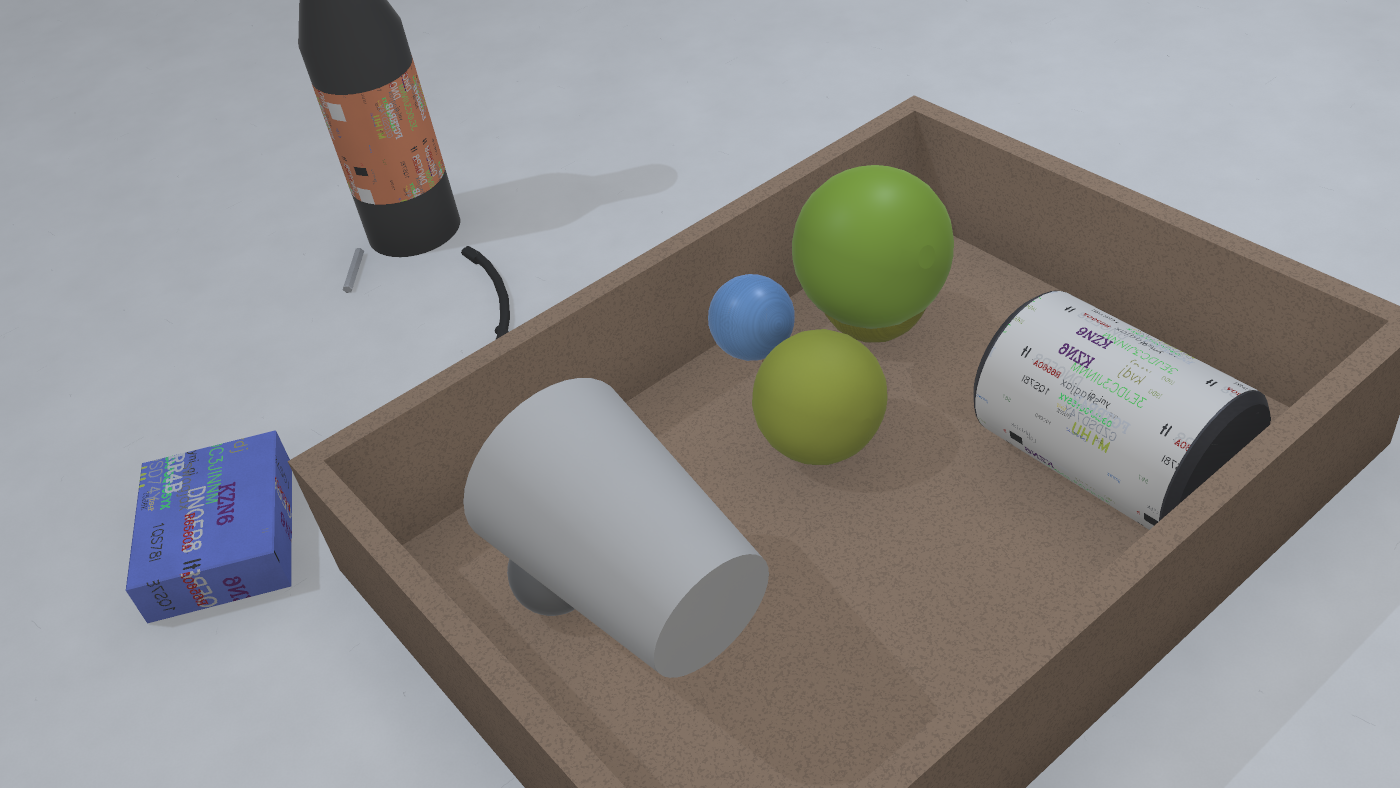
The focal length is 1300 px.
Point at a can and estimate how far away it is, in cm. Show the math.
Pixel: (1112, 405)
Opposite edges: (1070, 479), (1157, 339)
Apparent span = sqrt((1157 - 1070)^2 + (479 - 339)^2) = 165 px
True span: about 7.1 cm
Depth = focal length * true span / apparent span = 1300 * 7.1 / 165 = 55.9 cm
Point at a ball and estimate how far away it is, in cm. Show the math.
Pixel: (750, 316)
Opposite edges: (717, 344), (782, 288)
Apparent span = sqrt((782 - 717)^2 + (344 - 288)^2) = 86 px
True span: about 4.2 cm
Depth = focal length * true span / apparent span = 1300 * 4.2 / 86 = 63.5 cm
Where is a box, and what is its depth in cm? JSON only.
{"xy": [211, 527], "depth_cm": 62.4}
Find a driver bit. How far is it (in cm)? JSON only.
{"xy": [353, 270], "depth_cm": 80.5}
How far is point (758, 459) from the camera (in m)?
0.646
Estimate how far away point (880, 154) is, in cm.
72.9
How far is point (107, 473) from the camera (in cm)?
70.2
